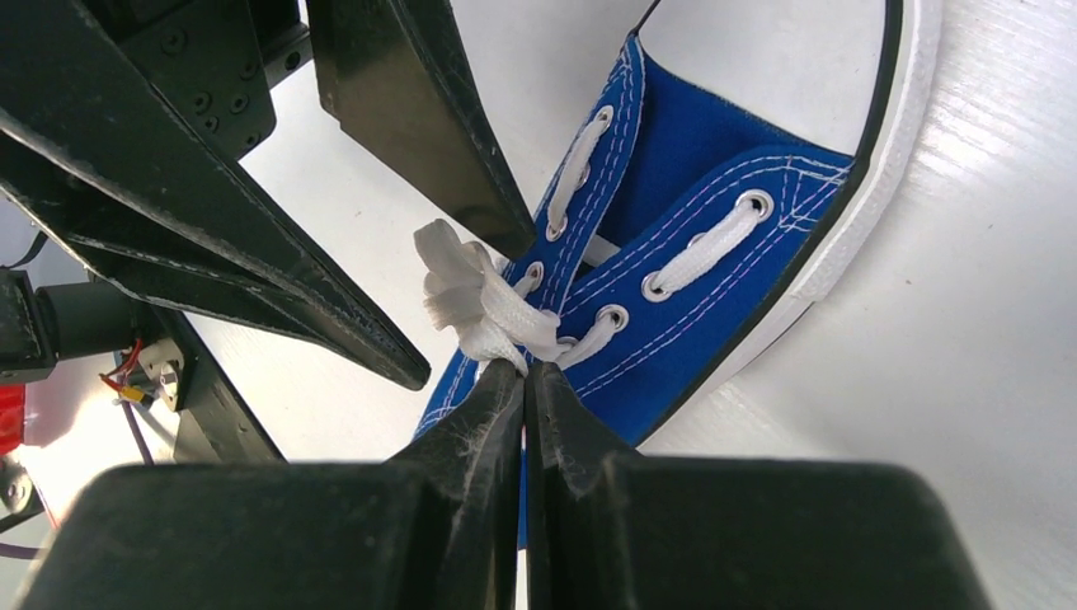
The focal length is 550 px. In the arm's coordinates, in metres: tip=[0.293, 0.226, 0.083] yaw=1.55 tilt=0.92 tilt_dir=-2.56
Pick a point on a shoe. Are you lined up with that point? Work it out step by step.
Shoe: pixel (723, 187)
Spot straight below the gripper: (529, 368)
Gap right in the picture ≈ 0.040 m
Gap up in the picture ≈ 0.049 m
Picture right, in the arm's axes = (cos(yaw), sin(yaw)) = (cos(1.55), sin(1.55)) = (0.021, 1.000)
Picture up, in the arm's axes = (-sin(yaw), cos(yaw)) = (-1.000, 0.021)
Move = gap right * picture right + gap up * picture up = 0.040 * (0.021, 1.000) + 0.049 * (-1.000, 0.021) = (-0.048, 0.041) m
New position = tip + move = (0.293, 0.226) + (-0.048, 0.041) = (0.245, 0.267) m
Length of the move = sqrt((-0.048)^2 + 0.041^2) = 0.063 m
Lined up (within 0.02 m)? 0.063 >= 0.02, so no
